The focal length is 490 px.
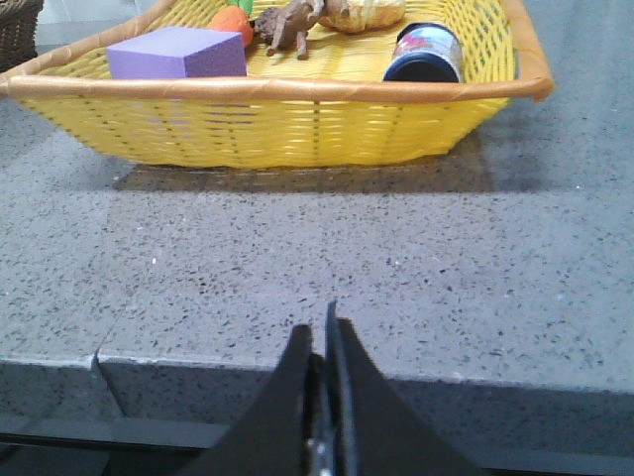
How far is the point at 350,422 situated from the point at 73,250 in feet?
0.72

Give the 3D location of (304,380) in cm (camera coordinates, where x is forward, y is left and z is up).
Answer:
(8.6, 0.2, -2.7)

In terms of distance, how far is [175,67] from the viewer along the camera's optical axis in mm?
277

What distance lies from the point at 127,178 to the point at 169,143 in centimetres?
5.1

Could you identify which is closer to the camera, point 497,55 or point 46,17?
point 497,55

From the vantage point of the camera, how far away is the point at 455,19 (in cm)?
45.4

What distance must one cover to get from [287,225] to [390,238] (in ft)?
0.18

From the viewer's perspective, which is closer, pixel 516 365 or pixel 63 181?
pixel 516 365

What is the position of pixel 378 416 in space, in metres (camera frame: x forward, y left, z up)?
(0.075, -0.010, -0.029)

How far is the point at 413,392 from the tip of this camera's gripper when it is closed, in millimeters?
73

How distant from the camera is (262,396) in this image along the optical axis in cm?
8.2

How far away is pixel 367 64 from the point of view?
44.0cm

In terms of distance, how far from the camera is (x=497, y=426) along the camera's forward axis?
0.587 ft

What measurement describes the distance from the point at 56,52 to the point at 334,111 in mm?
201

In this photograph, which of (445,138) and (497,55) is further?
(497,55)

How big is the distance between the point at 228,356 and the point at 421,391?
0.238 ft

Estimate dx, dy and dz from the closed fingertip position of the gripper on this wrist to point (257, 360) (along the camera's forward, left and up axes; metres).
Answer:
(0.068, 0.024, -0.018)

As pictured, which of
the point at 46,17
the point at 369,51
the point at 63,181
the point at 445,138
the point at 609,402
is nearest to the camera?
the point at 609,402

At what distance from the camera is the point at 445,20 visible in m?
0.49

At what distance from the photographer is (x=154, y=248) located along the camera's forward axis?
0.25 m

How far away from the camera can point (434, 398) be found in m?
0.17

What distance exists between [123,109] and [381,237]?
15.0cm

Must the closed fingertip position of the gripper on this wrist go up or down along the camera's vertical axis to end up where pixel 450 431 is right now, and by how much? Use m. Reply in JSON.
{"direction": "down", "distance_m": 0.044}

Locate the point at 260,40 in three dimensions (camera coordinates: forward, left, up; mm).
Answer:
(499, 55, 189)

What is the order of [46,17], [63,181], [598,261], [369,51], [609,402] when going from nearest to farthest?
[609,402] → [598,261] → [63,181] → [369,51] → [46,17]

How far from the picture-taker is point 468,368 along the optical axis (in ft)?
0.57

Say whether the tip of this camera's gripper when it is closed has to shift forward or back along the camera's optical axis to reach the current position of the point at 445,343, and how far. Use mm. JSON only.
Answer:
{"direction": "forward", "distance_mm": 67}
